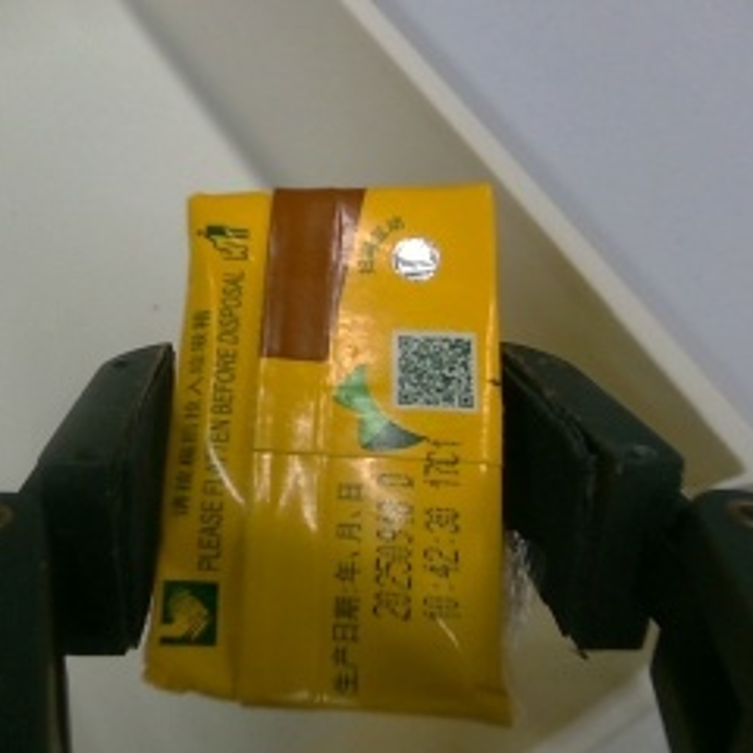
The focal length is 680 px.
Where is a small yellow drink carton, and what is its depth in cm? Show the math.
Pixel: (337, 456)
Opposite edges: (327, 189), (327, 707)
Span in the image = 707 − 189 = 518 px
True span ≈ 6.7 cm
Distance from the camera = focal length × true span / span in the image = 680 × 6.7 / 518 = 8.8 cm
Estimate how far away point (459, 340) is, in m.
0.09
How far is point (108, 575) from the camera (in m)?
0.07
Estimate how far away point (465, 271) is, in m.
0.09
